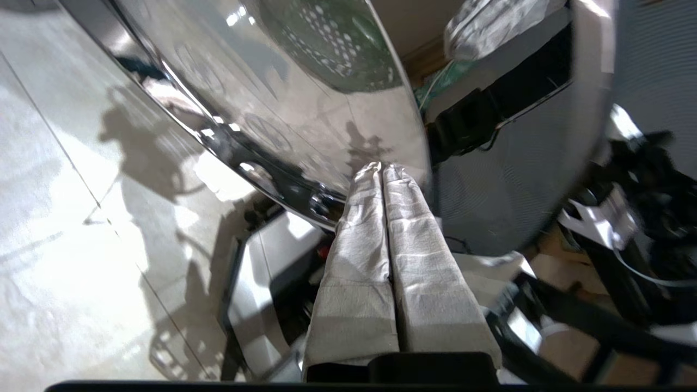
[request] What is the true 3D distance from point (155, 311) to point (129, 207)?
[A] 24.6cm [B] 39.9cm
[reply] A
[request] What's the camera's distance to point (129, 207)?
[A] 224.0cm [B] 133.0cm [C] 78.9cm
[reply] C
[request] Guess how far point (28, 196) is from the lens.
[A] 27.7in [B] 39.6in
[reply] A
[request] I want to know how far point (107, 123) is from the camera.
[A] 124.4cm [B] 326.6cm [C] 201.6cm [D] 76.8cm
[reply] D
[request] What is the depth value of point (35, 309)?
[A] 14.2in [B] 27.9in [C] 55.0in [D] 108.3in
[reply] B
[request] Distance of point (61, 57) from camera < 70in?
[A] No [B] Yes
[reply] B
